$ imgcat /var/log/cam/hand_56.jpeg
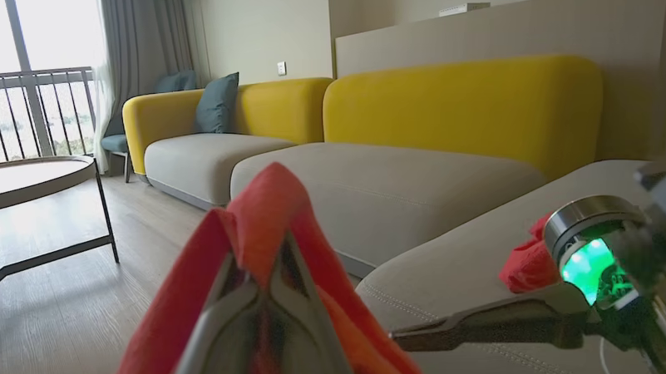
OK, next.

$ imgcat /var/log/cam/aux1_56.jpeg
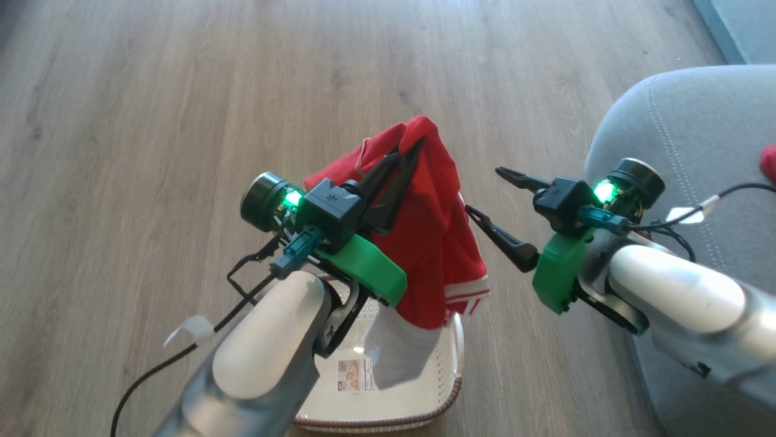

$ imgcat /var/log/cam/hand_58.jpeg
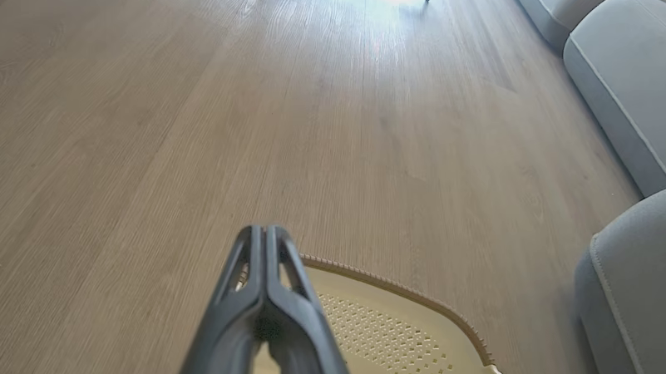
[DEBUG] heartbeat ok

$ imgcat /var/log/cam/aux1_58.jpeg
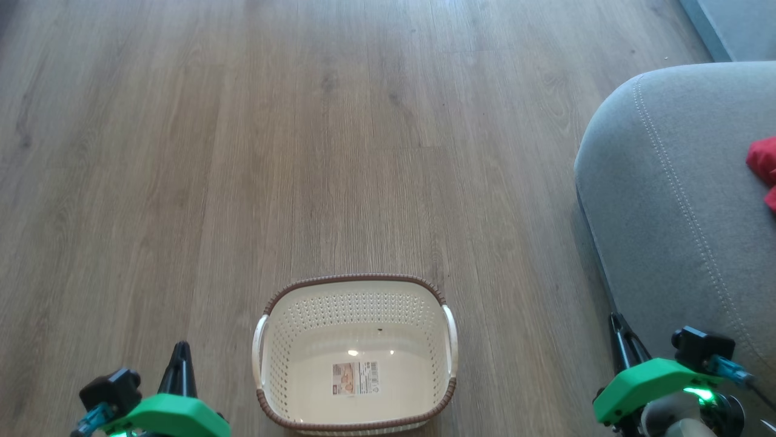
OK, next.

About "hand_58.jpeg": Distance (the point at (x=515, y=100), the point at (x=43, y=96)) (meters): 1.27
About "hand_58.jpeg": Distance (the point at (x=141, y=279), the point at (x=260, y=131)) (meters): 0.38
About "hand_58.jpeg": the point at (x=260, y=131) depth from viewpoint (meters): 0.79
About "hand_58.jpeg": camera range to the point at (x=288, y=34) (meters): 1.09
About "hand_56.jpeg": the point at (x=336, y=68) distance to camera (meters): 2.35
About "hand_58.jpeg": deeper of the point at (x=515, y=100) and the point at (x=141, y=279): point at (x=515, y=100)
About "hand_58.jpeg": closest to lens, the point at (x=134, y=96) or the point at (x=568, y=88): point at (x=134, y=96)
